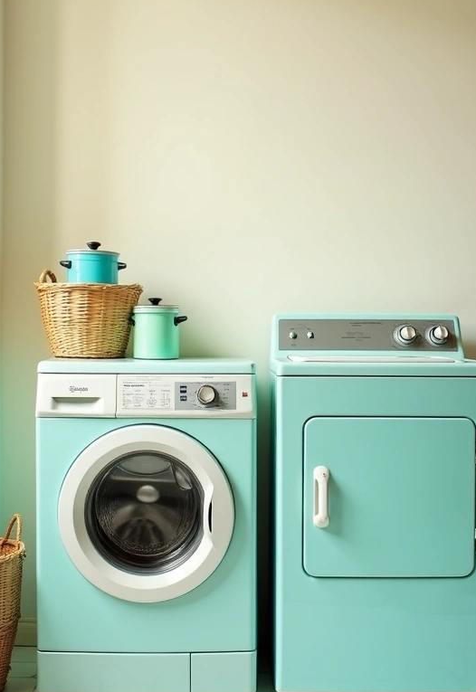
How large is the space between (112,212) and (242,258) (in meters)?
0.45

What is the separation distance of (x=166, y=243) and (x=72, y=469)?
853mm

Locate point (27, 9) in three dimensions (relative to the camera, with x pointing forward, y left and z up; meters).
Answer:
(2.69, 0.68, 1.10)

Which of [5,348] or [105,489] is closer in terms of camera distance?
[105,489]

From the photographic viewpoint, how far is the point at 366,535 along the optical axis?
7.28 ft

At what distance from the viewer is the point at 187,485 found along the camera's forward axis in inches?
89.7

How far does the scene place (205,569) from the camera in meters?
2.21

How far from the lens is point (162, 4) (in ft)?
8.83

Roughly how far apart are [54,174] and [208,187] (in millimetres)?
505

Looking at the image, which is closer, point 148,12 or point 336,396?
point 336,396

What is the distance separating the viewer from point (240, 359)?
8.44 ft

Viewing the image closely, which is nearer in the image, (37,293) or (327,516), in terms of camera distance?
(327,516)

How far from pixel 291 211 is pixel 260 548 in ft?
3.69

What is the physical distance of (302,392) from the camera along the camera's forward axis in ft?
7.29

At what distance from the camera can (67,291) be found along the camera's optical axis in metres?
2.36

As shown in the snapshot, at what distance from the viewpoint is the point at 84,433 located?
7.33 ft

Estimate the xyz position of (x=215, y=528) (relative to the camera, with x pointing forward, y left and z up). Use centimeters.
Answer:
(221, 6, -49)

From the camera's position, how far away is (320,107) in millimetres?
2704

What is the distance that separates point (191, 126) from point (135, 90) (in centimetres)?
22

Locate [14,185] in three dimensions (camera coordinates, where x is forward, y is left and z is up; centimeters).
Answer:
(270, 73, 52)

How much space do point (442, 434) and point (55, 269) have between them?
1351 mm
